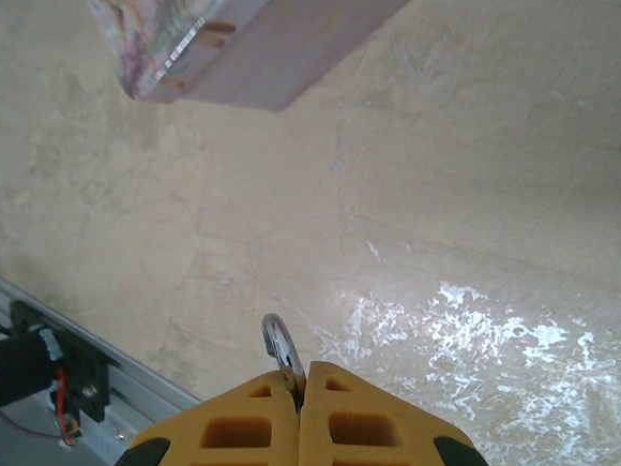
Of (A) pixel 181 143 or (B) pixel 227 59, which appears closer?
(B) pixel 227 59

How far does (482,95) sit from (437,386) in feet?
0.424

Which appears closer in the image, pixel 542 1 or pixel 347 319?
pixel 542 1

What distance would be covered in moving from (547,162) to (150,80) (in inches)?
5.94

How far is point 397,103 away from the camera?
0.189 metres

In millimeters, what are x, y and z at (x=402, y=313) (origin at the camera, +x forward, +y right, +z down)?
(203, 44, 38)

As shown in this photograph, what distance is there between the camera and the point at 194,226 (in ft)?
0.926

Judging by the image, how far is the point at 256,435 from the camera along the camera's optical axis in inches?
2.87

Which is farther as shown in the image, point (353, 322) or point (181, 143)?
point (181, 143)

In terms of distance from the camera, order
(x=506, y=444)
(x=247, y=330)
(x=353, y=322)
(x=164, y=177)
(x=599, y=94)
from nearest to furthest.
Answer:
1. (x=599, y=94)
2. (x=506, y=444)
3. (x=353, y=322)
4. (x=247, y=330)
5. (x=164, y=177)

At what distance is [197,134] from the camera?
26.8 cm

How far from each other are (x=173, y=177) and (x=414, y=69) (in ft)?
0.581

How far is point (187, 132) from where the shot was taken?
0.895 feet

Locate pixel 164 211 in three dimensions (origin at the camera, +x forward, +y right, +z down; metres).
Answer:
(0.299, -0.105, -0.015)

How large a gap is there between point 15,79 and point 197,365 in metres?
0.345

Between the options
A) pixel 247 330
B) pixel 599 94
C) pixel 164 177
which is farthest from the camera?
pixel 164 177

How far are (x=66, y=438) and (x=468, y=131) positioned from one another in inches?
18.00

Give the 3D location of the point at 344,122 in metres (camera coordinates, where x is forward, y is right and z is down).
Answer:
(0.206, 0.016, -0.054)

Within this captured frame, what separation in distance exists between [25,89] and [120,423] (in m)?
0.332

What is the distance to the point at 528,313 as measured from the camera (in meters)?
0.170

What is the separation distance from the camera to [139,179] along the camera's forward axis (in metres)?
0.311

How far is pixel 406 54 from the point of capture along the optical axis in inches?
7.25

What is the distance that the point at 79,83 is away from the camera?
342mm
